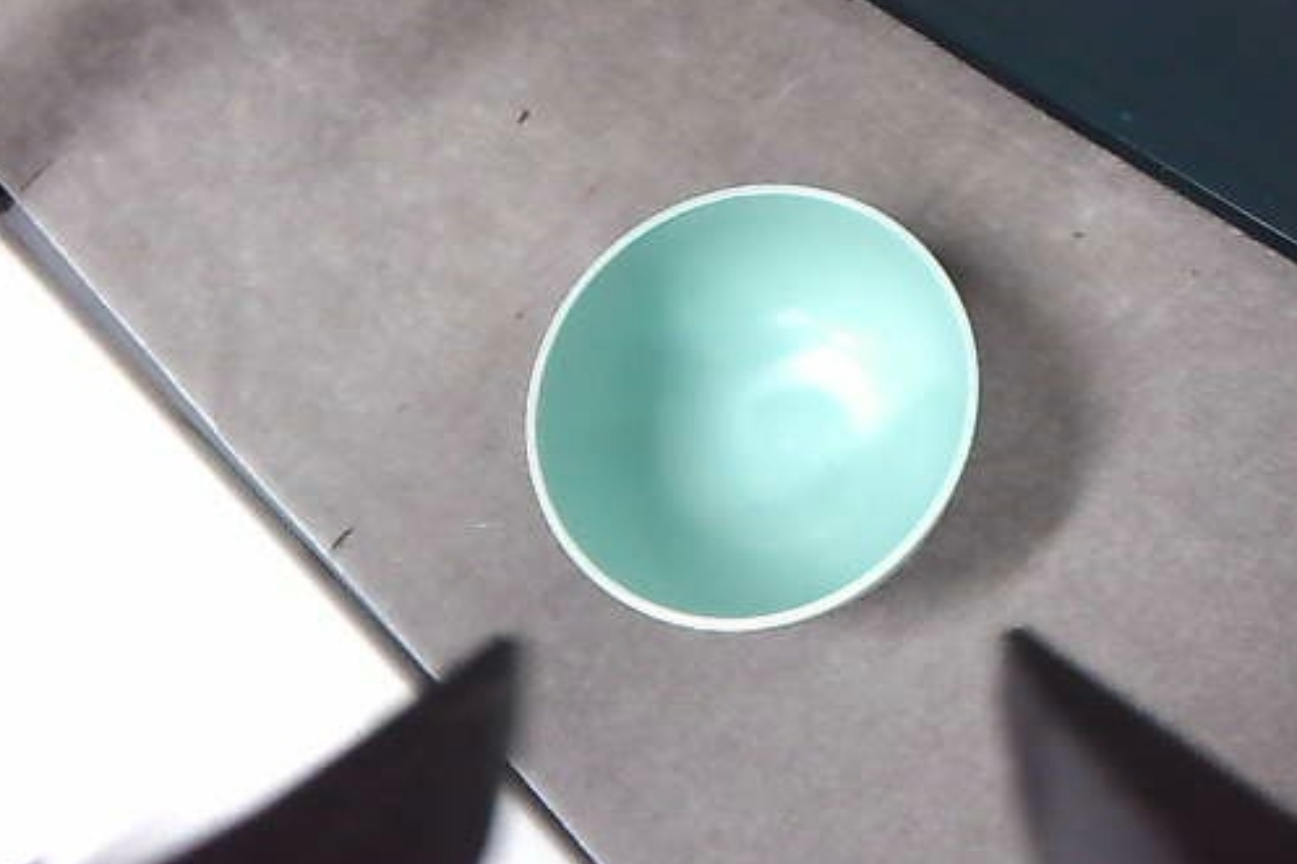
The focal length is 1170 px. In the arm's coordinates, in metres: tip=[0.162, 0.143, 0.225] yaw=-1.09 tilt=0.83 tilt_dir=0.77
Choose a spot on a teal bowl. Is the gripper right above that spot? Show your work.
Teal bowl: pixel (755, 405)
Spot straight below the gripper: (985, 813)
Error right in the picture ≈ -0.058 m
Error up in the picture ≈ 0.113 m
Picture right, in the arm's axes = (cos(yaw), sin(yaw)) = (cos(-1.09), sin(-1.09)) = (0.462, -0.887)
Picture up, in the arm's axes = (-sin(yaw), cos(yaw)) = (0.887, 0.462)
Move = error right · picture right + error up · picture up = -0.058 · (0.462, -0.887) + 0.113 · (0.887, 0.462) = (0.073, 0.104) m
Goal = tip + move = (0.162, 0.143) + (0.073, 0.104) = (0.235, 0.247) m
Distance to move = √(0.073² + 0.104²) = 0.127 m
Lined up (within 0.02 m)? 0.127 ≥ 0.02, so no
